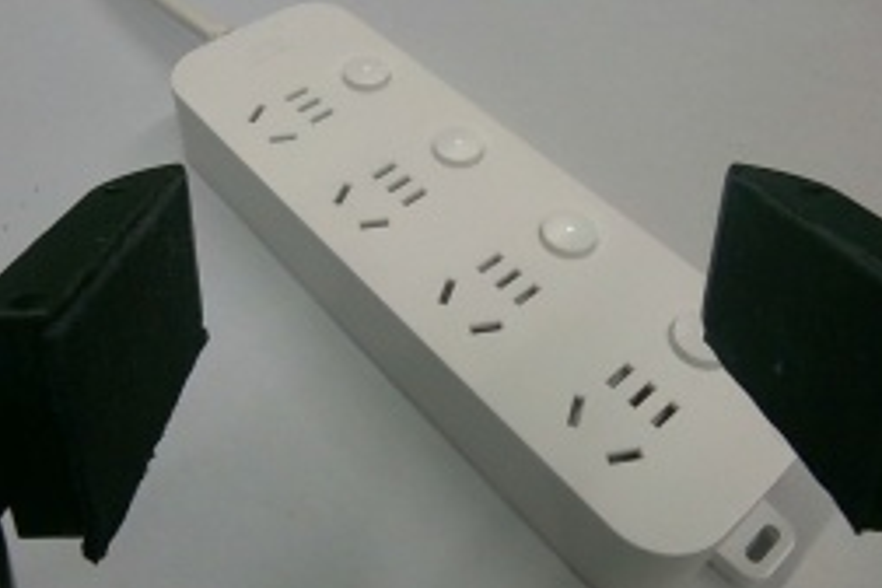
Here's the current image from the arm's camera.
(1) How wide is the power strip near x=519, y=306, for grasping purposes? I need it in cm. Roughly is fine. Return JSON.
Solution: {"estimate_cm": 7}
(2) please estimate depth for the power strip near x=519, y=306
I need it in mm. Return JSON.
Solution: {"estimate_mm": 187}
